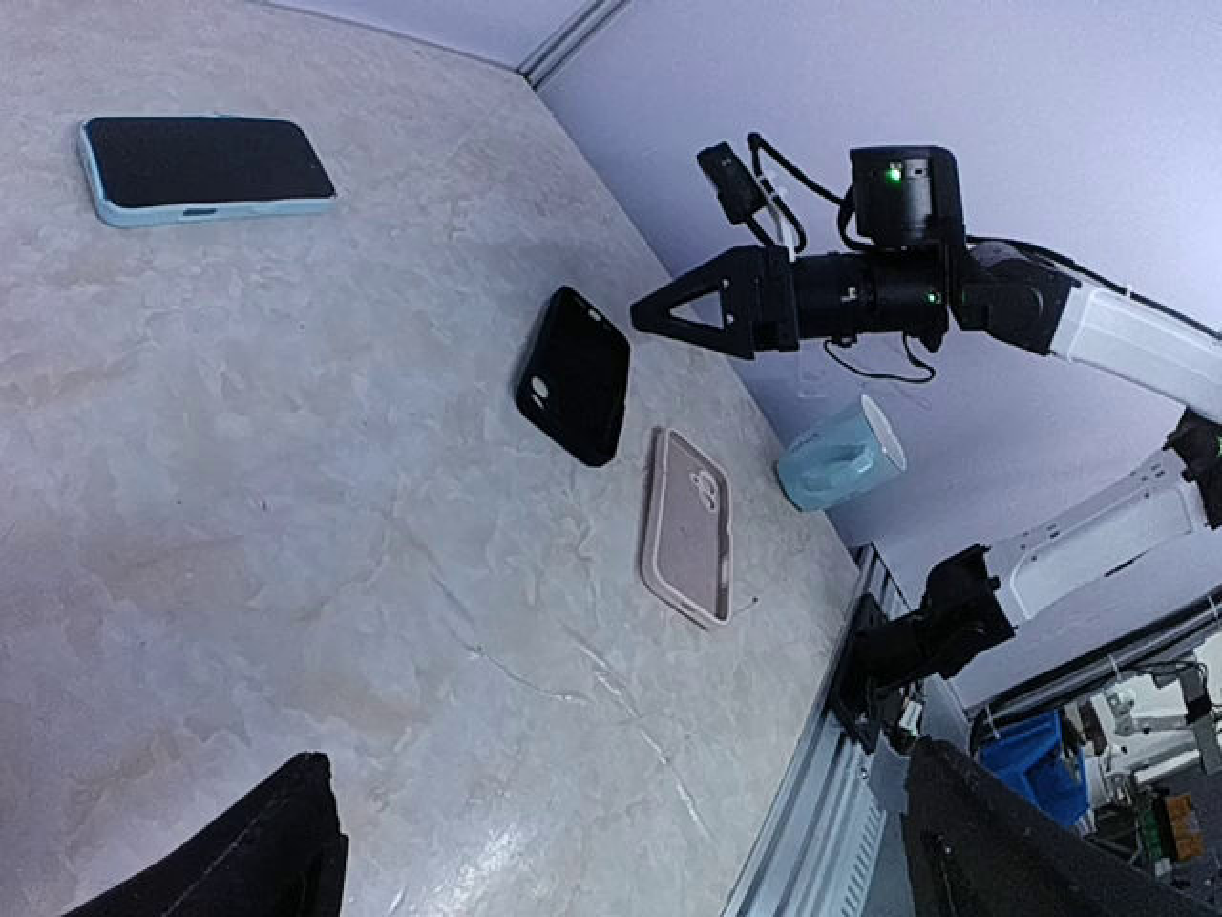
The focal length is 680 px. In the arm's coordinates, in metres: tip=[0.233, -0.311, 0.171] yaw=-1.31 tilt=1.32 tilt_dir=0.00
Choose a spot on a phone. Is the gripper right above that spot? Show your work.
Phone: pixel (159, 170)
Going straight down, the gripper lands at: (273, 858)
Gap right in the picture ≈ -0.169 m
Gap up in the picture ≈ 0.257 m
Picture right, in the arm's axes = (cos(yaw), sin(yaw)) = (cos(-1.31), sin(-1.31)) = (0.258, -0.966)
Picture up, in the arm's axes = (-sin(yaw), cos(yaw)) = (0.966, 0.258)
Move = gap right × picture right + gap up × picture up = -0.169 × (0.258, -0.966) + 0.257 × (0.966, 0.258) = (0.205, 0.230) m
New position = tip + move = (0.233, -0.311) + (0.205, 0.230) = (0.438, -0.081) m
Distance to move = √(0.205² + 0.230²) = 0.308 m
Lined up (within 0.02 m)? 0.308 ≥ 0.02, so no
